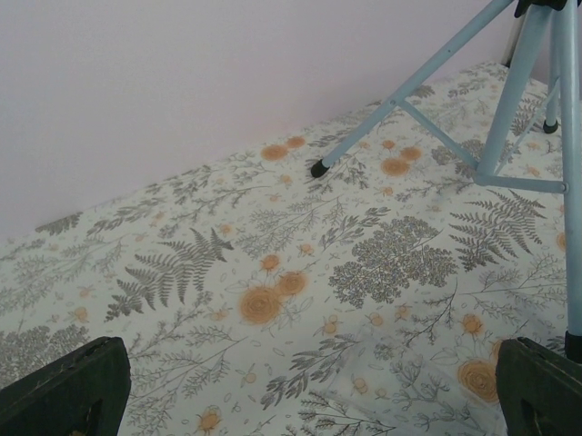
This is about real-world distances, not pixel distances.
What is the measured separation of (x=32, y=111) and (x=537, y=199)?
61.0 cm

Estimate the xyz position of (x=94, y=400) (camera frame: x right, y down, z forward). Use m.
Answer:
(-0.041, 0.038, 0.084)

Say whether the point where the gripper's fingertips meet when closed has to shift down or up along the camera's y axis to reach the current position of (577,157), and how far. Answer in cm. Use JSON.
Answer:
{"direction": "up", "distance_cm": 8.4}

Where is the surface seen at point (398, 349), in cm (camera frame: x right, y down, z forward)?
(10.2, 12.4, 36.7)

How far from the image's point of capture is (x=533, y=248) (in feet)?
1.43

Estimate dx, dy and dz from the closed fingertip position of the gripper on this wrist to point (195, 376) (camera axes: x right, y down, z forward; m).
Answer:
(-0.093, 0.113, 0.272)

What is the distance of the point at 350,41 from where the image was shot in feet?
1.92

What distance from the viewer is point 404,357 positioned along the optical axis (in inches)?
14.22

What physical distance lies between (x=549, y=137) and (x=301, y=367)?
1.666 ft

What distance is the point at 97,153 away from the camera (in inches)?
19.96

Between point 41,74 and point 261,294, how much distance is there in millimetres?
332

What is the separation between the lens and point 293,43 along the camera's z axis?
1.774ft

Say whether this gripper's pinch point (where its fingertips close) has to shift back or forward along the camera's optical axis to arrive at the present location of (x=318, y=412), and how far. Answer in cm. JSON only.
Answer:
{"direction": "forward", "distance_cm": 24.0}

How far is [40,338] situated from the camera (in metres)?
0.41

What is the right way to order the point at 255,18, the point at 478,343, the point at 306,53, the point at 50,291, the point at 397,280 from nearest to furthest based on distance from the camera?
the point at 478,343
the point at 397,280
the point at 50,291
the point at 255,18
the point at 306,53

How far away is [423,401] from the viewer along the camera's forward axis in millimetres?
333

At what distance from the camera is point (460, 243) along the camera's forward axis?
449mm

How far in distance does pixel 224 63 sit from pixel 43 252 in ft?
1.08

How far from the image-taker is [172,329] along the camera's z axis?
40.5 centimetres

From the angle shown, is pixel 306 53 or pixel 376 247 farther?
pixel 306 53

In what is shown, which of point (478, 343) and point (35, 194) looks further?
point (35, 194)

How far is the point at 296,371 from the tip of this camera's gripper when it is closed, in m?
0.29

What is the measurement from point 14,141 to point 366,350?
0.45 m

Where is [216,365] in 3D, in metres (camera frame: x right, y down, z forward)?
(-0.069, 0.139, 0.373)

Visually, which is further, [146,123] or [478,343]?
[146,123]

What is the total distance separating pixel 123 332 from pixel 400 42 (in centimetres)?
58.1

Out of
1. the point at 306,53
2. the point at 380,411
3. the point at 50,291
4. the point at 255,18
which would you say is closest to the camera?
the point at 380,411
